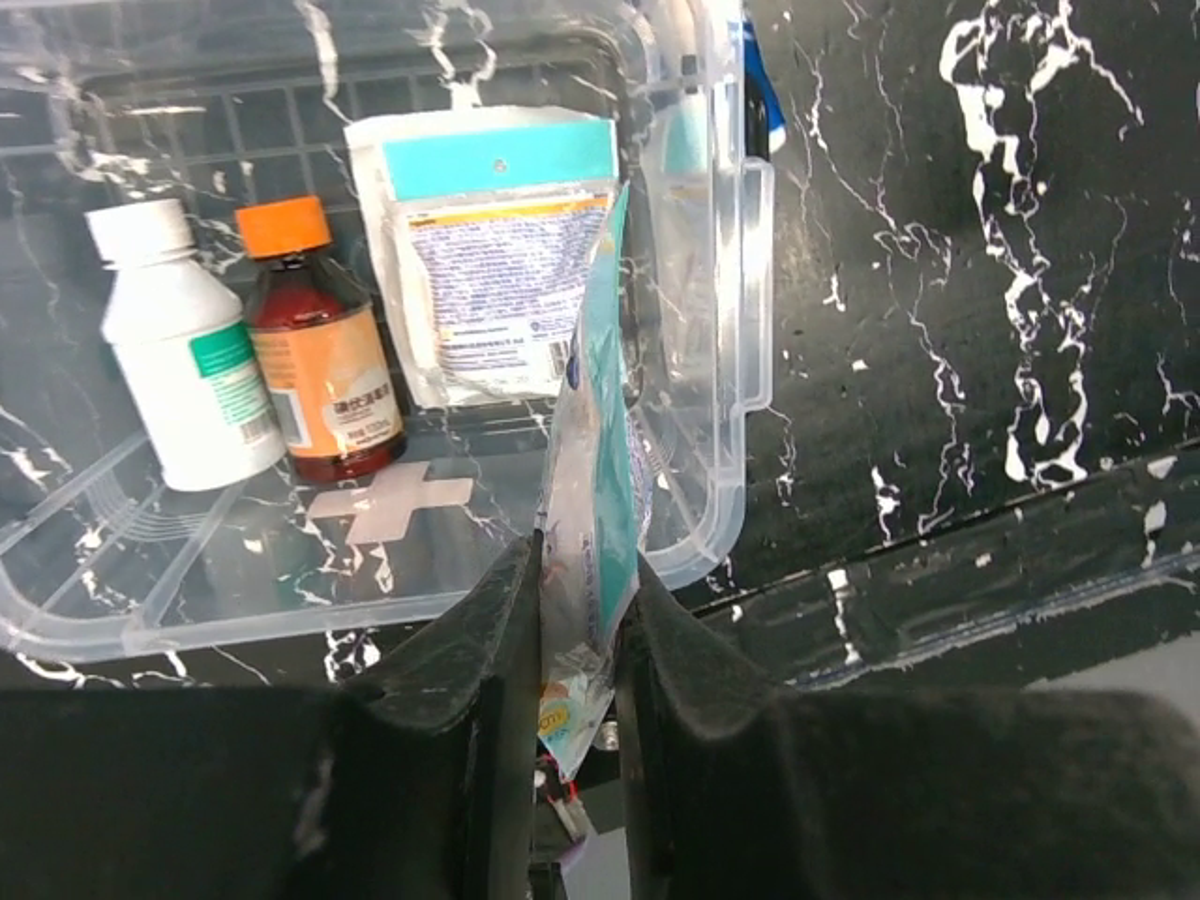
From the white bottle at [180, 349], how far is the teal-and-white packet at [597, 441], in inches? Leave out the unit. 7.0
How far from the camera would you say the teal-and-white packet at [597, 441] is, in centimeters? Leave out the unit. 14.3
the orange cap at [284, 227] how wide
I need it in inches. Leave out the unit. 0.6
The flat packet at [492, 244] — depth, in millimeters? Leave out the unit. 251
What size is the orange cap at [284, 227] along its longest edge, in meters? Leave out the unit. 0.027
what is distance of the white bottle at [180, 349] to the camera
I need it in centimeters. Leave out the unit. 24.8
